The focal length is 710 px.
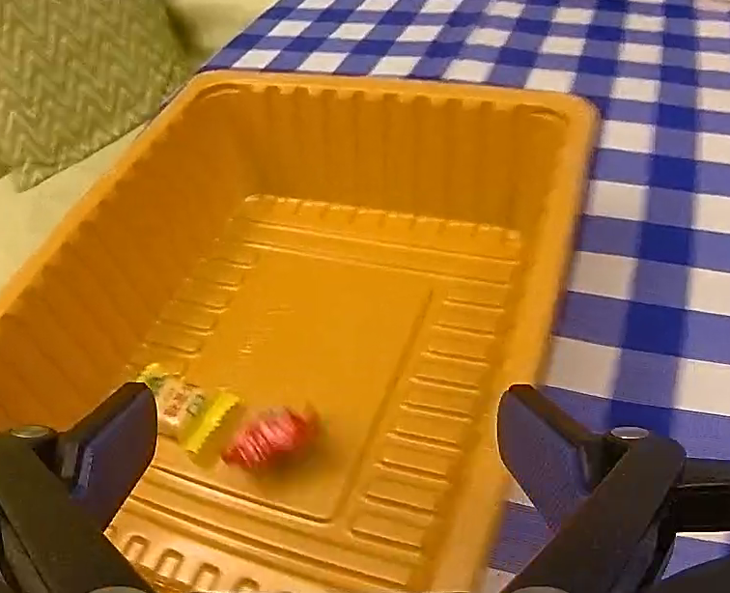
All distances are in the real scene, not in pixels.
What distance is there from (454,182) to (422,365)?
0.098m

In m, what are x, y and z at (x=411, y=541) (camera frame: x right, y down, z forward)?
(0.017, 0.087, 0.247)

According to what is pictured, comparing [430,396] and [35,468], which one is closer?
[35,468]

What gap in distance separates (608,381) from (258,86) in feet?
0.733

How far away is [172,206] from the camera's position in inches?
13.72

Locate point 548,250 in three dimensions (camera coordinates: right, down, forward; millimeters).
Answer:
(65, -15, 248)

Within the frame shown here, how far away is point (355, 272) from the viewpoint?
0.345 m

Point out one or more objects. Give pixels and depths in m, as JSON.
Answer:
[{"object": "red candy", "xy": [272, 433], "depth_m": 0.265}, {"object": "orange tray", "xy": [562, 233], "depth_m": 0.252}]

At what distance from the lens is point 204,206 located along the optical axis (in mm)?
367

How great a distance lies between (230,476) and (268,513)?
0.079 ft

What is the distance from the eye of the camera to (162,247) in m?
0.342

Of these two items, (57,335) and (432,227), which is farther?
(432,227)

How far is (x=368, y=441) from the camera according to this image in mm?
279

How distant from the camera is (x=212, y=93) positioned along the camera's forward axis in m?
0.367

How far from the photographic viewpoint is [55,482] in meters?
0.079

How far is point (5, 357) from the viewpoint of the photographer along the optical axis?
264 millimetres

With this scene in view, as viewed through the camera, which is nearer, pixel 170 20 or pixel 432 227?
pixel 432 227

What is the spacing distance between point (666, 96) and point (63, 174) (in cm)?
94.2
